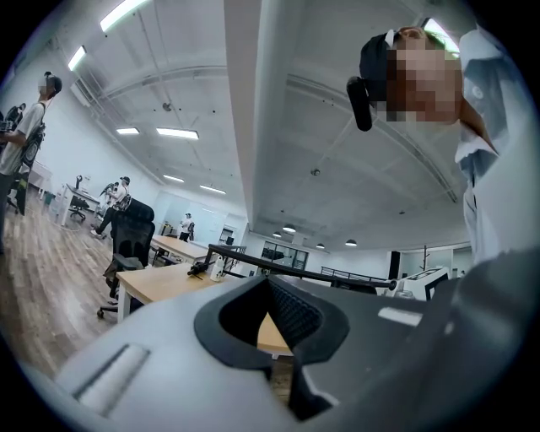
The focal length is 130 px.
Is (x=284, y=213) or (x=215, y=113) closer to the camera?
(x=215, y=113)

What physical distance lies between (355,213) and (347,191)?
1.48m

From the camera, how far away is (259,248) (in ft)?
21.42

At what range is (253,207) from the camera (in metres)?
3.87

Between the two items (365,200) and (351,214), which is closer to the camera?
(365,200)

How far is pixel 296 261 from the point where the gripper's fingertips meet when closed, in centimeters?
690.0

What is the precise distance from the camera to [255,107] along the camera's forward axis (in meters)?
0.91

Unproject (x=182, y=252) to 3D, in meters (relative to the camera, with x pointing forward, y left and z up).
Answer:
(1.480, 1.114, -0.551)

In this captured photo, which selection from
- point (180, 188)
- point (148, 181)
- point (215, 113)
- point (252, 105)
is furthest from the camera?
point (180, 188)

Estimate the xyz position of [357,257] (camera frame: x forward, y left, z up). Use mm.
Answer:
(5278, -4521, -2285)

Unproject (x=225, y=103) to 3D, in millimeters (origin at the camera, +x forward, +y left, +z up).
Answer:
(2174, 865, 2343)

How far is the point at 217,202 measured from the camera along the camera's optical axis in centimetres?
605.7

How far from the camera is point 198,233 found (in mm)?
5344

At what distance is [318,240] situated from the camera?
6.66m

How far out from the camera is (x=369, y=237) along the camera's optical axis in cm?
477.3

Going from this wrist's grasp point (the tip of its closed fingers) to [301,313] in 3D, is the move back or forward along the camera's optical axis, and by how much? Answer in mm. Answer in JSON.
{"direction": "back", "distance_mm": 48}

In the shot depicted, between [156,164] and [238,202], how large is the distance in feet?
14.58

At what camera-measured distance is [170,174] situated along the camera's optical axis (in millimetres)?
5252

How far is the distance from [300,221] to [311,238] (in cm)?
146.8

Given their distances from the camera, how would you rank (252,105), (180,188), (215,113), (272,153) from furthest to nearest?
(180,188)
(272,153)
(215,113)
(252,105)

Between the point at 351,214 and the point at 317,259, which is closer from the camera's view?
the point at 351,214

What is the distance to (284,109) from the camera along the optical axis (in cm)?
203.6

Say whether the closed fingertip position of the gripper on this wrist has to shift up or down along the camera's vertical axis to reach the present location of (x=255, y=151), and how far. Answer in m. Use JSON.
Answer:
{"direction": "up", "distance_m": 0.822}

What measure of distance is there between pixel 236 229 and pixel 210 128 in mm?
4384

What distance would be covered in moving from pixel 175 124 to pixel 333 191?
5255 millimetres

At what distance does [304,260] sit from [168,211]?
7.26 metres

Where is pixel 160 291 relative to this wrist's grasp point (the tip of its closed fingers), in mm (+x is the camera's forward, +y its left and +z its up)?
(349, 530, -344)
